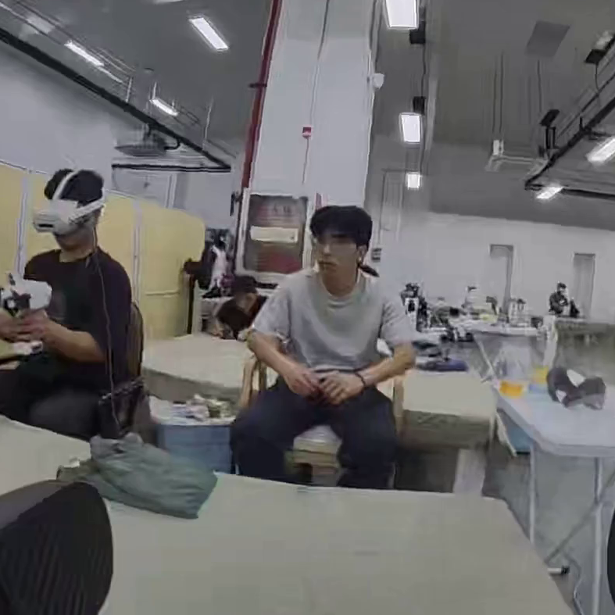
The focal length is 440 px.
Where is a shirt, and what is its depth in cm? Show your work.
Location: (327, 330)
Edge pixels: (282, 281), (377, 349)
Apparent size = √((377 - 282)² + (349 - 281)²) = 117 px
Physical size ≈ 42.4 cm
Depth = focal length × physical size / apparent size = 440 × 42.4 / 117 = 159.5 cm
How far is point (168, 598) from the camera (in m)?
0.506
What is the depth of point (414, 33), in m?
6.872
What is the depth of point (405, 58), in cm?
776.0
